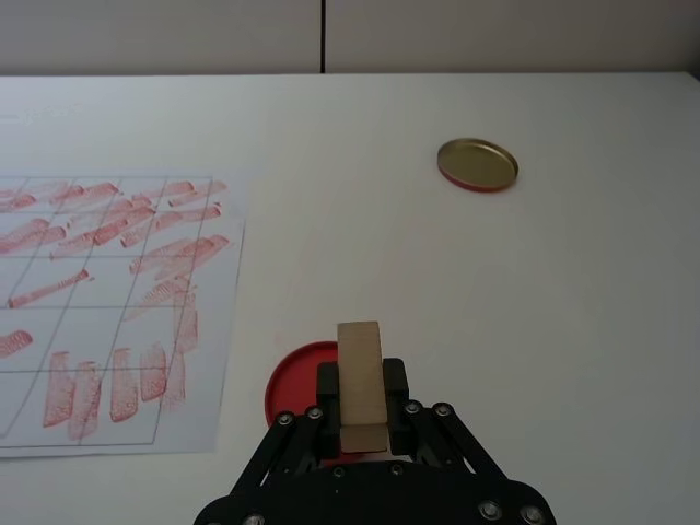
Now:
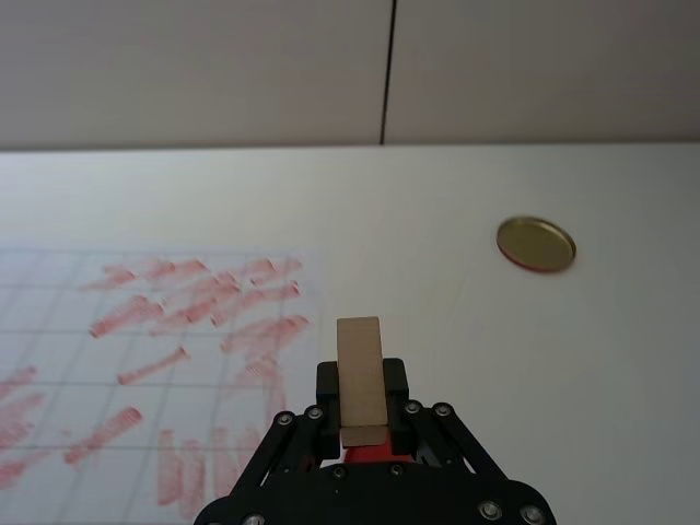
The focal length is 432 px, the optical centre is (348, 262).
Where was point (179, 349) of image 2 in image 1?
[82, 271]
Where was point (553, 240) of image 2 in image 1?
[496, 161]
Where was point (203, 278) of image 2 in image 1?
[115, 201]
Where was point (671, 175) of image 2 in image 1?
[618, 102]
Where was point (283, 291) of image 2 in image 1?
[204, 212]
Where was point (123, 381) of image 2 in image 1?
[13, 304]
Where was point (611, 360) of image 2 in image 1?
[549, 273]
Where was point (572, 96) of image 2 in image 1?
[519, 19]
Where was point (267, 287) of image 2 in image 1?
[186, 208]
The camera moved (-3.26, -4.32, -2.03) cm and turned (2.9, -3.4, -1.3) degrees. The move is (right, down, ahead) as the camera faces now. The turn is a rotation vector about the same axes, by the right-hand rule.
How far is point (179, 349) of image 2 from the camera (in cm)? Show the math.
Same point in image 1: (82, 271)
Lens distortion: small
With the camera's turn undone = (82, 271) rotated by (-2.9, 3.4, 1.3) degrees = (115, 287)
Parallax in x = 115 - 179 = -64 px
Pixels from centre = 115 - 348 = -233 px
Depth = (focal length · move right - pixels from centre · move ahead) / parallax = (432 · (-3.26) - (-233) · (-2.03)) / (-64) = (-1408.32 - 472.99) / (-64) = -1881.31 / (-64) = 29.4 cm
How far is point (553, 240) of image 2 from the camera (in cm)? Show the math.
Same point in image 1: (496, 161)
Lens distortion: small
With the camera's turn undone = (496, 161) rotated by (-2.9, 3.4, 1.3) degrees = (526, 186)
Parallax in y = 186 - 240 = -54 px
Pixels from centre = 186 - 262 = -76 px
Depth = (focal length · move down - pixels from centre · move ahead) / parallax = (432 · (-4.32) - (-76) · (-2.03)) / (-54) = (-1866.24 - 154.28) / (-54) = -2020.52 / (-54) = 37.4 cm
